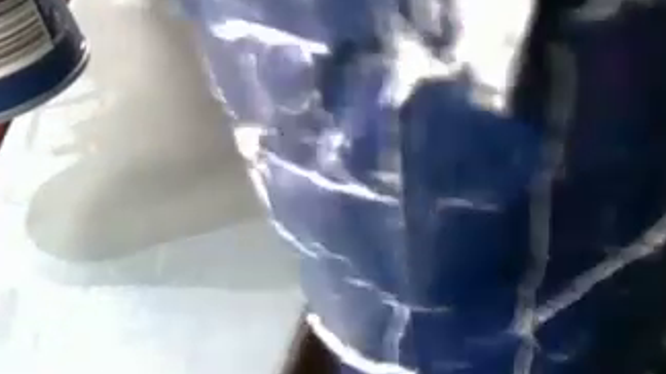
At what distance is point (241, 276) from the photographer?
24.5 cm

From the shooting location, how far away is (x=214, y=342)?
227 mm

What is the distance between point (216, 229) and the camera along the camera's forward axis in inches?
10.39

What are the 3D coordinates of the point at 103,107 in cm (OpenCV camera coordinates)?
(-10.4, -3.6, 33.2)

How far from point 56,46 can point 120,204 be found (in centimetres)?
7.5

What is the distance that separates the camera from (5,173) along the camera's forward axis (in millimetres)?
303

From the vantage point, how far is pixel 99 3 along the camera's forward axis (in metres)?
0.415

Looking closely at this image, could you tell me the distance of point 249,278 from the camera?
0.800ft

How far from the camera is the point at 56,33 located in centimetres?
22.5

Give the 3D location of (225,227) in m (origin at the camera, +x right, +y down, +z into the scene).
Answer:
(-0.040, 0.016, 0.264)

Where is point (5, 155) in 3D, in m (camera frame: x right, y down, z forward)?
(-0.139, -0.013, 0.312)

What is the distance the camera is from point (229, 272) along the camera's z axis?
248 mm

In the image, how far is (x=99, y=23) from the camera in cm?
39.6
